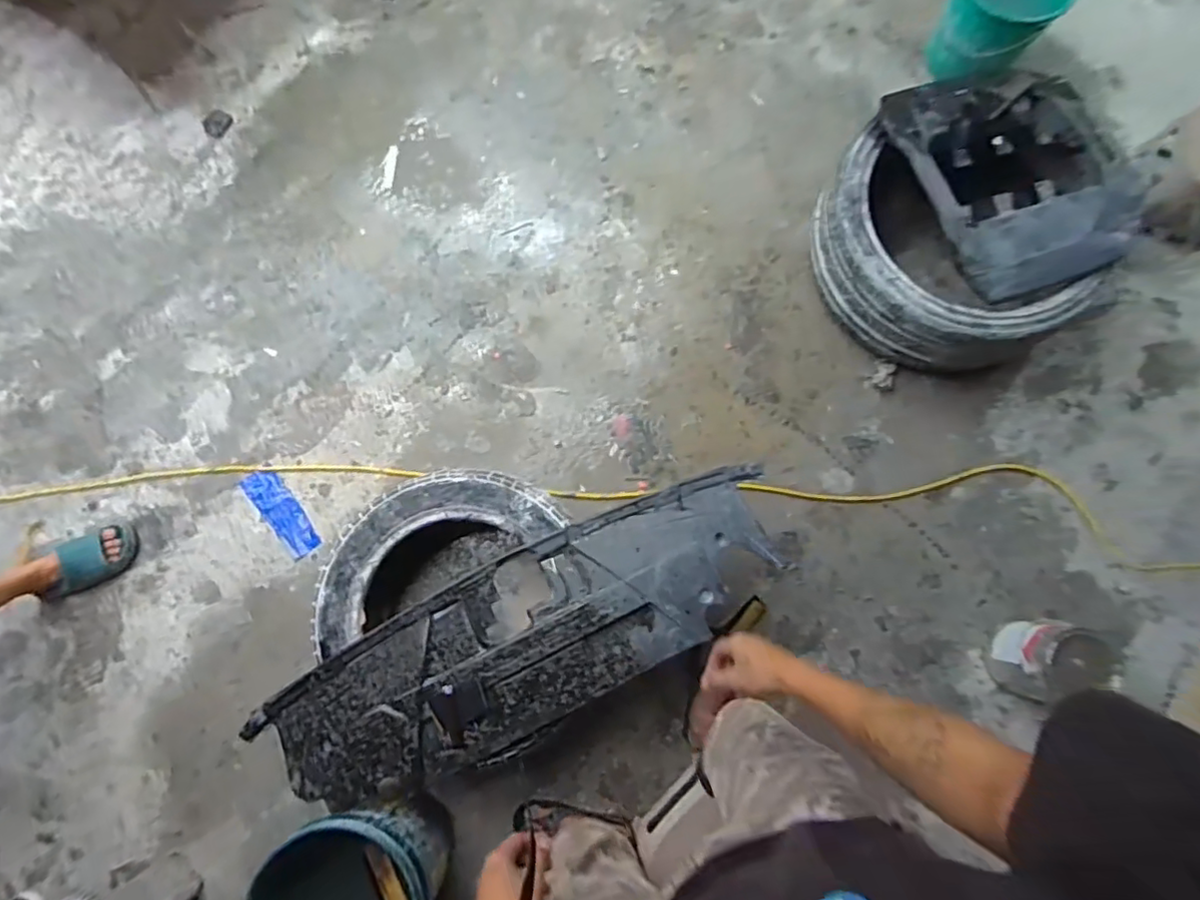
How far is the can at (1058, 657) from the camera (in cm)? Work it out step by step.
Edges: (985, 662), (1115, 662)
Physical size ~ 27.8 cm
Apparent size = 1115 - 985 = 130 px
Focal length ~ 620 px
Depth = focal length * physical size / apparent size = 620 * 27.8 / 130 = 132.6 cm
